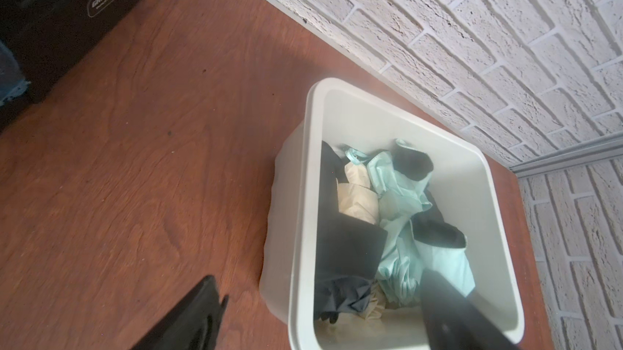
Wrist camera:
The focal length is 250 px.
distance, fingertips to the off-white storage box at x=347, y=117 (inches): 7.8
